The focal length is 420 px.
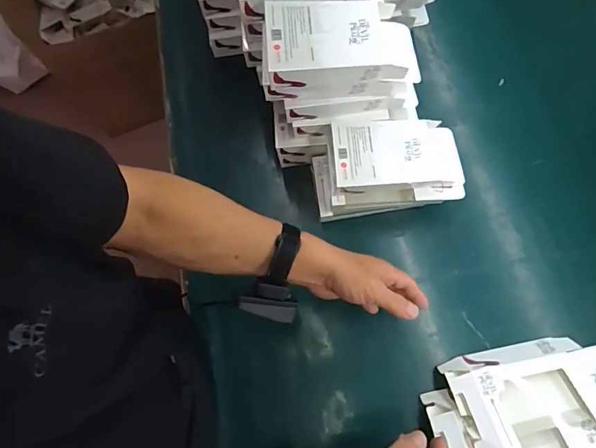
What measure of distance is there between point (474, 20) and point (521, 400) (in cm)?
64.6

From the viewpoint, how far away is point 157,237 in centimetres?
42.9

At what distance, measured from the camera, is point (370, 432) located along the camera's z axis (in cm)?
56.2

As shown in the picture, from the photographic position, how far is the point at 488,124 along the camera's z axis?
0.710 metres

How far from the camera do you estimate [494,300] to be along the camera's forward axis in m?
0.611

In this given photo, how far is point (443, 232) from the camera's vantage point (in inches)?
25.47

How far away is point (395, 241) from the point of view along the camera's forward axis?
657 mm

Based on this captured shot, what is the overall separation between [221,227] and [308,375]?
0.266 metres

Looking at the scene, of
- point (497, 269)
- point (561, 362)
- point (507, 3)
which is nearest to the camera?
point (561, 362)

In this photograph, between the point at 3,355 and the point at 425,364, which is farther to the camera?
the point at 425,364

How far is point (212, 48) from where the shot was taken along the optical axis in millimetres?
732

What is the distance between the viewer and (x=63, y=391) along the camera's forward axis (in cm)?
25.0

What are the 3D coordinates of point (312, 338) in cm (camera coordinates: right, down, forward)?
(2.2, 15.7, 59.4)

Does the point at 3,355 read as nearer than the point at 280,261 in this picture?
Yes

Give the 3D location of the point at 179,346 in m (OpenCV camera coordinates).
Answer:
(-0.131, 0.136, 0.490)

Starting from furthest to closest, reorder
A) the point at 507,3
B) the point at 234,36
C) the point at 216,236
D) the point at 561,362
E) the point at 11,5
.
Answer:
the point at 11,5
the point at 507,3
the point at 234,36
the point at 561,362
the point at 216,236

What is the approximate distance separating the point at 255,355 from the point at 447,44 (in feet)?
2.068

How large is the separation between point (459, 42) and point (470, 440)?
2.130 ft

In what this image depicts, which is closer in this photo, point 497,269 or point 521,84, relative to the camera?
point 497,269

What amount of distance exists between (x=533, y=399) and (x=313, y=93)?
47.9 cm

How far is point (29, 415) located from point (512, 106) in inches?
31.06

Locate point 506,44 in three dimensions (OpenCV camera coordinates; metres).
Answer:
(0.383, -0.329, 0.738)

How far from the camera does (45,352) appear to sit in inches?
9.66
